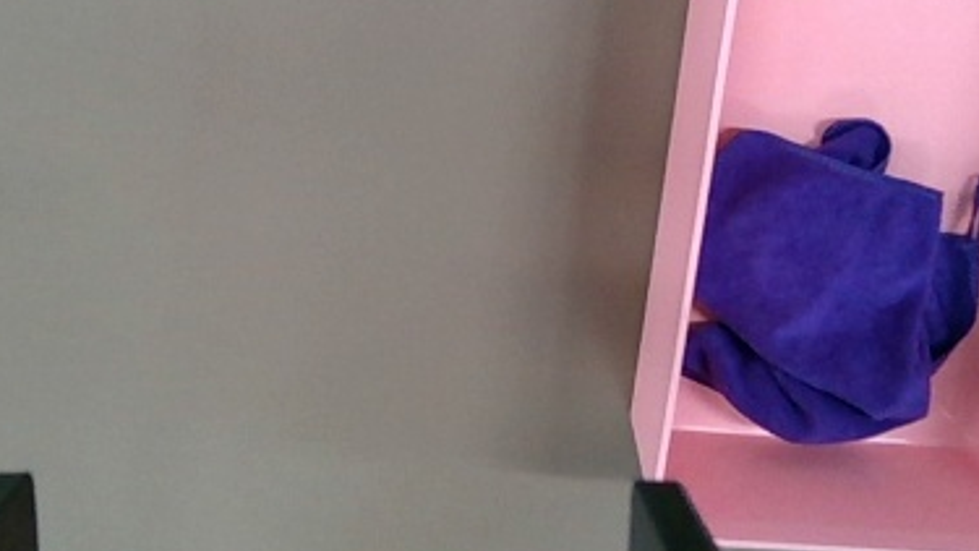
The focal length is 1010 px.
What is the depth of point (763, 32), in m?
0.568
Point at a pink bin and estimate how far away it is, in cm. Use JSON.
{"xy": [682, 236], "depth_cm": 53.3}
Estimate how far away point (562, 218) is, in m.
0.597
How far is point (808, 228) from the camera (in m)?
0.577
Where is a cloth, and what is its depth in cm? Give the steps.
Pixel: (823, 285)
Edges: (812, 446), (863, 121)
Size in pixels = √((863 − 812)² + (446 − 121)²) = 329 px
True size ≈ 19.2 cm
Distance from the camera = focal length × true size ÷ size in pixels = 1010 × 19.2 ÷ 329 = 58.9 cm
